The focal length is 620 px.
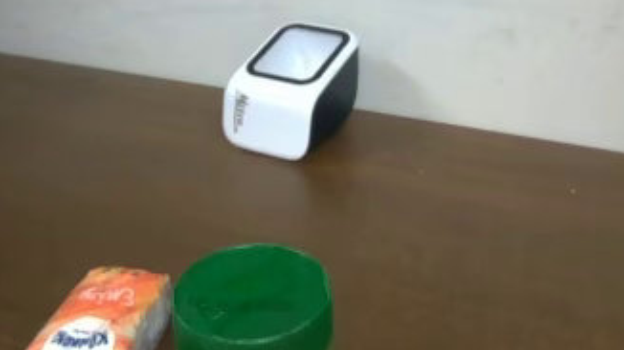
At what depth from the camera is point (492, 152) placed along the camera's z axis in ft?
1.90

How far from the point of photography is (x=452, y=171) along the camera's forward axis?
546 millimetres

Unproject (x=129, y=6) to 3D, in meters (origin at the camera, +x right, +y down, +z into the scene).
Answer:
(-0.202, -0.188, 0.722)

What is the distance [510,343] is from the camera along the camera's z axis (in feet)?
1.16

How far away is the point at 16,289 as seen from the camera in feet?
1.33

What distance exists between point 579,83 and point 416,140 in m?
0.16

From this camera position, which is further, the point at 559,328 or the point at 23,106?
the point at 23,106

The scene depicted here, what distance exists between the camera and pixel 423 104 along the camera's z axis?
63.7cm

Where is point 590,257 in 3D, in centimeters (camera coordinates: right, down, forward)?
(20.1, 5.9, 42.7)

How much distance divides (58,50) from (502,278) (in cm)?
62.1

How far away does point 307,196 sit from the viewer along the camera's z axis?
19.92 inches

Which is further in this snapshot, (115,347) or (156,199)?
(156,199)

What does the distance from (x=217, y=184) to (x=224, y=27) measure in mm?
232

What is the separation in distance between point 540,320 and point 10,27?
721 mm

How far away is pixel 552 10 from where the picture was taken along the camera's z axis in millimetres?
547

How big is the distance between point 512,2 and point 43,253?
0.44 meters

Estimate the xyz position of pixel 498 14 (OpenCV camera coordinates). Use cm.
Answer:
(17.5, -15.0, 56.7)

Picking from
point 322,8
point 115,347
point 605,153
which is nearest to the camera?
point 115,347

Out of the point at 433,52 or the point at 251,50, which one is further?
the point at 251,50

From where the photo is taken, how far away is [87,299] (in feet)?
1.14

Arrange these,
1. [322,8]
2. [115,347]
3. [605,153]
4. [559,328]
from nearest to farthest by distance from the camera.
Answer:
[115,347] → [559,328] → [605,153] → [322,8]

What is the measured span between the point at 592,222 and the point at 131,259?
0.34 m

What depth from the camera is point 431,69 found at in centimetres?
61.7
